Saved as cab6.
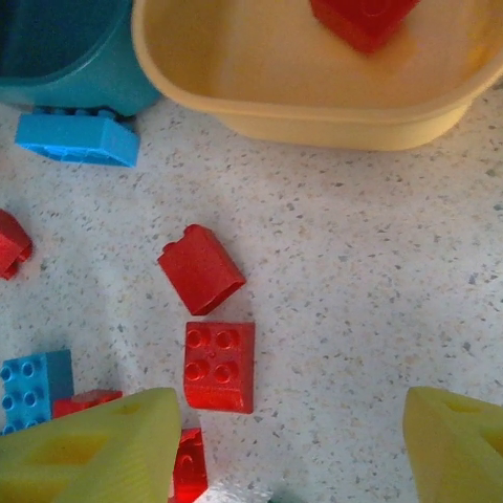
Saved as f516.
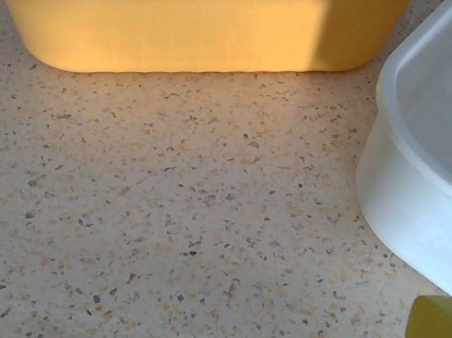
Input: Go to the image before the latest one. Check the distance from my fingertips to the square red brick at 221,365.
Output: Roughly 0.111 metres.
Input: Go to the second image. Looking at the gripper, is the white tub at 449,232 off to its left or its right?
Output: Right.
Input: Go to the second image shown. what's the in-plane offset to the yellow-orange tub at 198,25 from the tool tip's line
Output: 0.003 metres right; 0.038 metres up.
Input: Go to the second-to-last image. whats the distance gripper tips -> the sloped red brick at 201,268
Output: Roughly 0.133 metres.
